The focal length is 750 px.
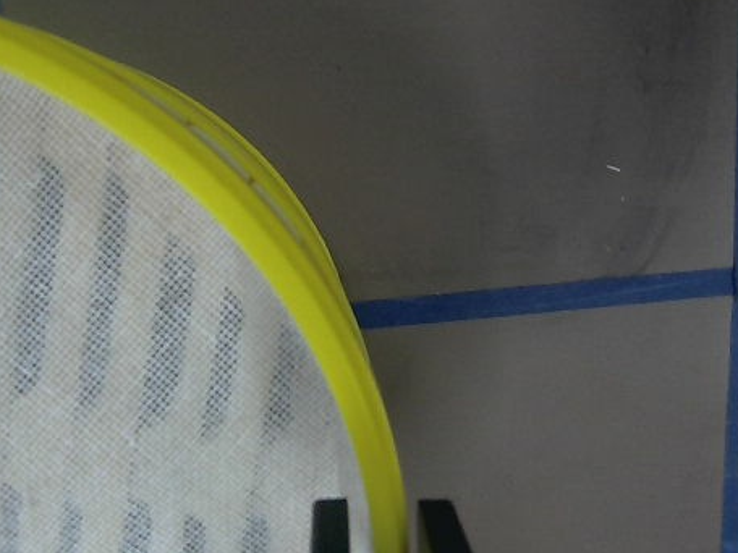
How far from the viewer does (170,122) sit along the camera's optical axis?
0.400ft

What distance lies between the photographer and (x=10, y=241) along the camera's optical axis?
5.92 inches

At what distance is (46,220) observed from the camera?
15.0cm

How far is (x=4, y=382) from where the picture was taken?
0.514ft

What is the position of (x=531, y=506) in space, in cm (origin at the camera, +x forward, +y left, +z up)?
(27.6, -5.9, -8.4)

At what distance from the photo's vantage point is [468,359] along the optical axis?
261 millimetres

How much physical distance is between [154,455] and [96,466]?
1.3 cm

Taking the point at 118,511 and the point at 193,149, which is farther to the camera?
the point at 118,511

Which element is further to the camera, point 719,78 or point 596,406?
point 596,406

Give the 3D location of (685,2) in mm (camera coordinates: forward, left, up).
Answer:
(243, -101, 88)

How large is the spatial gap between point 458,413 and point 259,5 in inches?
5.97

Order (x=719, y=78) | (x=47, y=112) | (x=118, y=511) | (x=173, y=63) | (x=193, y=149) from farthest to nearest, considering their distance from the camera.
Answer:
(x=719, y=78) → (x=173, y=63) → (x=118, y=511) → (x=47, y=112) → (x=193, y=149)

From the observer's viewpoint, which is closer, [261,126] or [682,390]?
[261,126]

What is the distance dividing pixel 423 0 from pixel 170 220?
125 millimetres

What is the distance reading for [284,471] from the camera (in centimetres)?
16.5

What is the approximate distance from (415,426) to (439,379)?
0.062 ft

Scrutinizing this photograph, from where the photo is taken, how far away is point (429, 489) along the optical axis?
27.0 centimetres

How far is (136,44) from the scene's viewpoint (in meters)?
0.227

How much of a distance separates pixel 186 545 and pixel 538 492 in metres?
0.149

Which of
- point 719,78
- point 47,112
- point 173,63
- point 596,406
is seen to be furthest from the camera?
point 596,406

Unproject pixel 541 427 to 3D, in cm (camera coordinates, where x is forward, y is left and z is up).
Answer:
(27.0, -6.1, -5.4)

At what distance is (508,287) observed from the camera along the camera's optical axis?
0.257m
